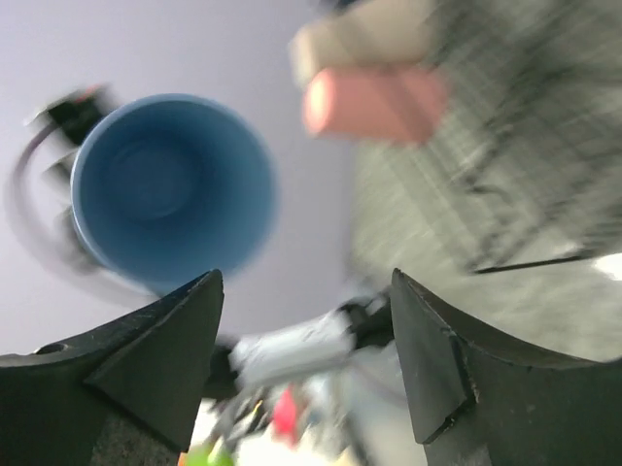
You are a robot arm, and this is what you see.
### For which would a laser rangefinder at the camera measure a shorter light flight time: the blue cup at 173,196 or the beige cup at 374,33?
the blue cup

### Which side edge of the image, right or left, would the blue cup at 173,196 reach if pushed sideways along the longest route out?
right

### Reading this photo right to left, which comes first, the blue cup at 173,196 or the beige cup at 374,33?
the beige cup

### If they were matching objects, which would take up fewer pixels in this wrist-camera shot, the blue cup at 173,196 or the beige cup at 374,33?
the beige cup

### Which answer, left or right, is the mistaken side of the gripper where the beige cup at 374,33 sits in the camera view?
left

